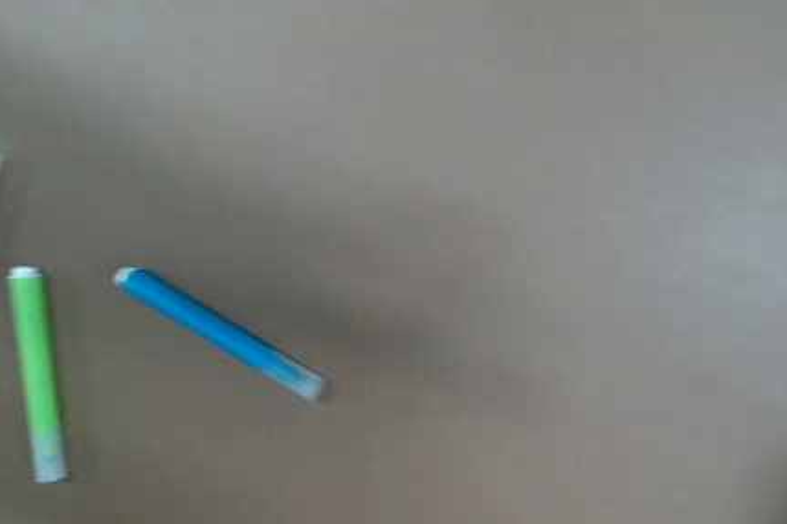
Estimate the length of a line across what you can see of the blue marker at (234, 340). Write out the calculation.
Physical span ≈ 13.2 cm
Endpoints: (120, 270), (320, 393)
Span in the image = √((320 − 120)² + (393 − 270)²) = 235 px
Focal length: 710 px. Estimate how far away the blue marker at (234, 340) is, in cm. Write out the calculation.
Distance = focal length × physical span / span in the image = 710 × 13.2 / 235 = 39.9 cm
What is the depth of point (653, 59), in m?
0.365
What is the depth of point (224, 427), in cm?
42.3
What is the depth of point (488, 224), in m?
0.387
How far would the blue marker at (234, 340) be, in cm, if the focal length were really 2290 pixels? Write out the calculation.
Distance = focal length × physical span / span in the image = 2290 × 13.2 / 235 = 128.6 cm
